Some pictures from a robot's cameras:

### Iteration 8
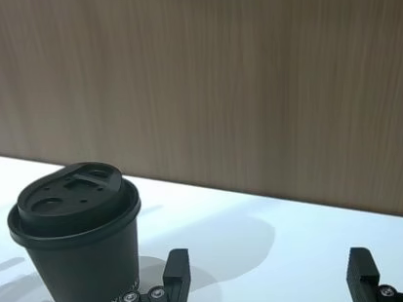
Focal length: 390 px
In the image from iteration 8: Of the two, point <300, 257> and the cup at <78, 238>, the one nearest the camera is the cup at <78, 238>.

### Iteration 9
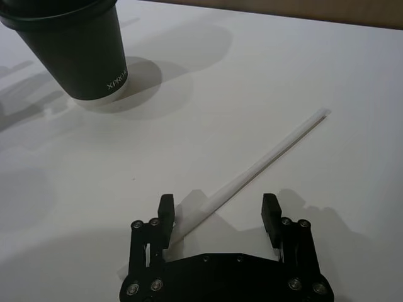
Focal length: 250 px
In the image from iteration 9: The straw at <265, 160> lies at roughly 205 millimeters from the camera.
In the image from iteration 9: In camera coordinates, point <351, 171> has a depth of 196 millimeters.
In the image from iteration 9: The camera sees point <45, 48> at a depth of 185 millimeters.
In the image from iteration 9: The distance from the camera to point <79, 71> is 207 millimeters.
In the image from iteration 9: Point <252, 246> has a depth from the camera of 165 millimeters.
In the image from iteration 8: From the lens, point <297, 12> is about 362 millimeters away.
